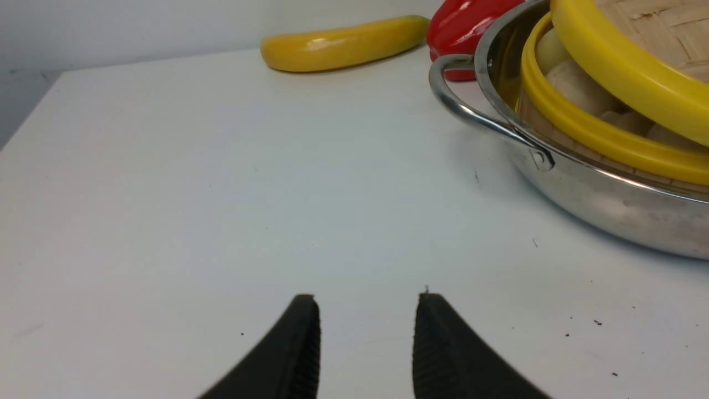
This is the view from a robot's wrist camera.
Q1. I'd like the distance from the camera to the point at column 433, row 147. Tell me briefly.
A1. About 38.5 cm from the camera.

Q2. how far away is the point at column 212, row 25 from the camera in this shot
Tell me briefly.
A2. 53.1 cm from the camera.

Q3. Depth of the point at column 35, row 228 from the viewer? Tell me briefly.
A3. The camera is 35.5 cm from the point at column 35, row 228.

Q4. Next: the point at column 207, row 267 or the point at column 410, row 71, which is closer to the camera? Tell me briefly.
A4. The point at column 207, row 267, I think.

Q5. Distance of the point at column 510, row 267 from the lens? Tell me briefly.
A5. It's roughly 29.2 cm from the lens.

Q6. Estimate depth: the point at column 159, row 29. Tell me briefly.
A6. Somewhere near 53.0 cm.

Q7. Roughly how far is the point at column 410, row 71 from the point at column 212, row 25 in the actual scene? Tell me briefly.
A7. That's roughly 22.0 cm.

